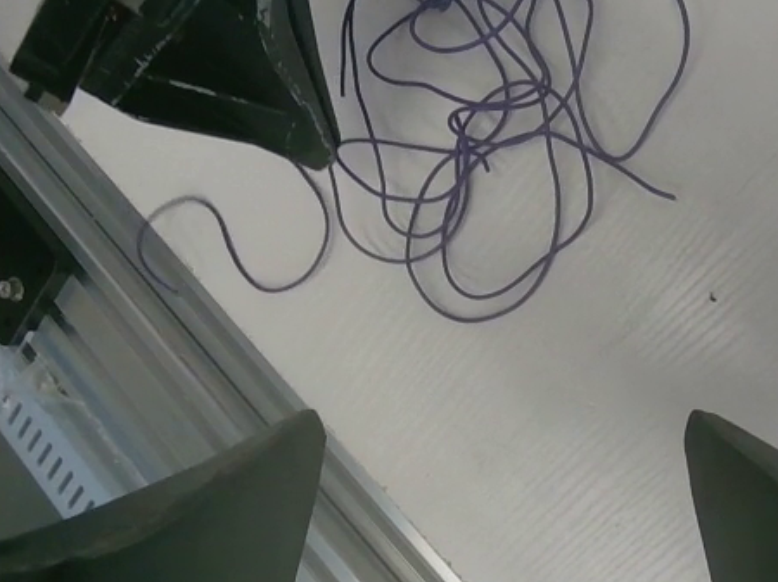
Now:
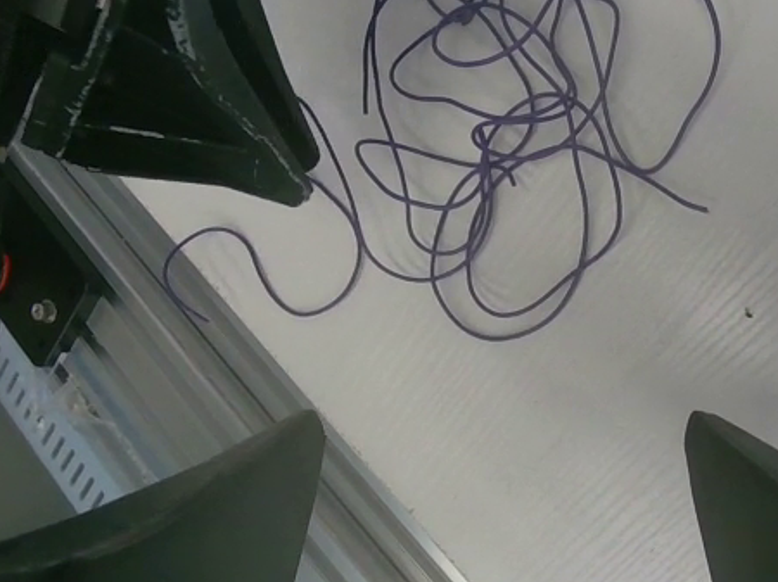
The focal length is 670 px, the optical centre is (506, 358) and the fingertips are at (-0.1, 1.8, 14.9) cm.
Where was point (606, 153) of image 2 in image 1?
[578, 140]
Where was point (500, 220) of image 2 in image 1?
[475, 204]
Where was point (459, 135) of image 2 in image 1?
[435, 120]
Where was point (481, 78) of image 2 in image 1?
[458, 64]
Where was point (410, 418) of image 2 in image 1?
[384, 397]
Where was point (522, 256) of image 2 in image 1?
[496, 240]
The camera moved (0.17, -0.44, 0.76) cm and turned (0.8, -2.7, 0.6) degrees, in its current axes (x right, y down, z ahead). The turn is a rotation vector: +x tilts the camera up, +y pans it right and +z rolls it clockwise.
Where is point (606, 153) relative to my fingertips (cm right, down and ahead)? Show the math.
In image 1: (578, 140)
Lens distortion: small
Without the rotation = (578, 140) rotated by (-0.8, 2.7, -0.6) degrees = (607, 148)
Disparity in y = 148 - 153 = -5 px, too small to triangulate
Estimated depth ≈ 26.7 cm
Right of the camera = (x - centre x) · depth / focal length = (606 - 506) · 26.7 / 670 = 4.0 cm
Down from the camera = (y - centre y) · depth / focal length = (153 - 358) · 26.7 / 670 = -8.2 cm
From the fingertips = (right, down, depth) - fingertips = (4.0, -8.2, 26.7) - (-0.1, 1.8, 14.9) = (4.1, -10.0, 11.8) cm
Between the fingers? no
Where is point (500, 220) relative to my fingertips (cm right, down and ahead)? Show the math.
In image 1: (475, 204)
Lens distortion: small
Without the rotation = (475, 204) rotated by (-0.8, 2.7, -0.6) degrees = (505, 214)
Disparity in y = 214 - 220 = -6 px, too small to triangulate
Estimated depth ≈ 28.4 cm
Right of the camera = (x - centre x) · depth / focal length = (500 - 506) · 28.4 / 670 = -0.3 cm
Down from the camera = (y - centre y) · depth / focal length = (220 - 358) · 28.4 / 670 = -5.8 cm
From the fingertips = (right, down, depth) - fingertips = (-0.3, -5.8, 28.4) - (-0.1, 1.8, 14.9) = (-0.2, -7.6, 13.5) cm
Between the fingers? no
